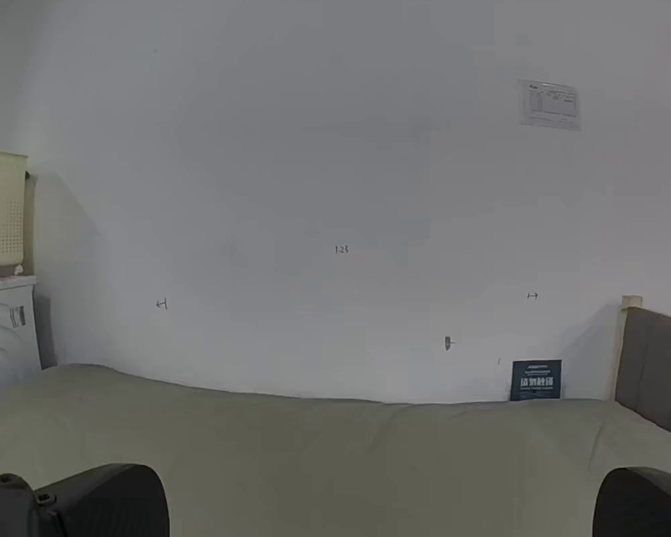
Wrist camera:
The segment joining the surface at (222,69) and the surface at (308,38) has a length of 31.5cm.
Along the camera's viewing axis, the surface at (222,69) is 120.0cm out.
The surface at (337,474) is at a depth of 70.9cm.
From the lens, the surface at (255,356) is about 122.0cm away.
The vector from the surface at (337,474) to the surface at (633,329) has a length of 95.0cm.
